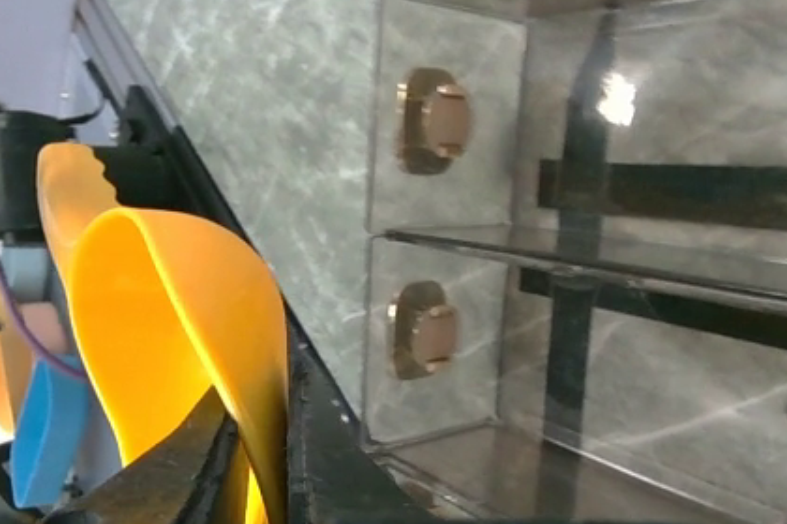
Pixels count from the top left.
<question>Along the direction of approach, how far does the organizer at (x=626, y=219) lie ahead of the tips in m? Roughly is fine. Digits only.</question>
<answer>0.09</answer>
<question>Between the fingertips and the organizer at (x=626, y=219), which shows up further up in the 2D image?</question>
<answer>the organizer at (x=626, y=219)</answer>
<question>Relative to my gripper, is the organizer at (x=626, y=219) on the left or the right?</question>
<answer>right</answer>
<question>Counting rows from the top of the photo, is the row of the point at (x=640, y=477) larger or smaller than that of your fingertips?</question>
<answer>larger</answer>
